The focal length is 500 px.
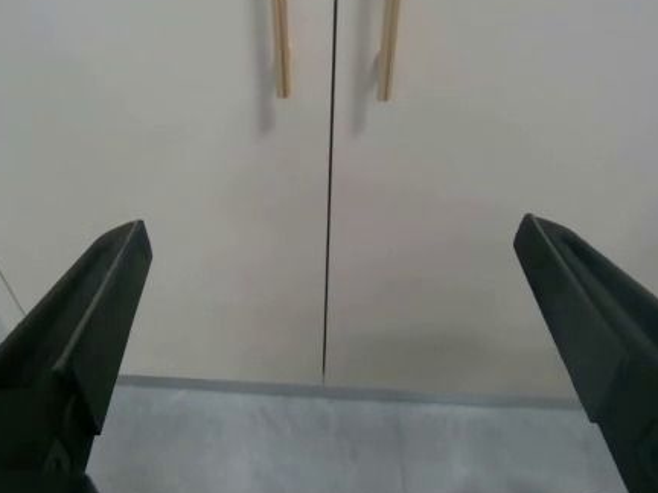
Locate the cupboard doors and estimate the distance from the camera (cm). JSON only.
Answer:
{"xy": [498, 206], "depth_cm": 48.9}

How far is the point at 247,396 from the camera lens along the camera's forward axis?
803 mm

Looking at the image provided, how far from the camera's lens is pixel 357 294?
568 millimetres

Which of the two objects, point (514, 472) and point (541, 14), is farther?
point (514, 472)

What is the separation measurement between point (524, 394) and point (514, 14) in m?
0.529

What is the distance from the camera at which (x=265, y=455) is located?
731 mm

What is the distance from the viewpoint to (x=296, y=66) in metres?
0.392

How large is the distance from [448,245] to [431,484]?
39.6cm

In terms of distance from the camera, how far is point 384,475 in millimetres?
722

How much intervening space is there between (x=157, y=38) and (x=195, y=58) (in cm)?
3.1

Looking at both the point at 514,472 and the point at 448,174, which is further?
the point at 514,472

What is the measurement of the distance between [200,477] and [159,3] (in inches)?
24.51

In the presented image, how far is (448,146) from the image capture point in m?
0.444

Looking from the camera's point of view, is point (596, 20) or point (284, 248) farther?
point (284, 248)

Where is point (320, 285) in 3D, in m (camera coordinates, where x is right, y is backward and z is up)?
(-0.011, -0.557, -0.043)

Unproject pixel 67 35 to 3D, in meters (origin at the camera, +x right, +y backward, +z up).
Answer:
(-0.202, -0.372, 0.163)

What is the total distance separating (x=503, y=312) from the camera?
0.594 metres

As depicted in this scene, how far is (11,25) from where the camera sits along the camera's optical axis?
0.365 metres
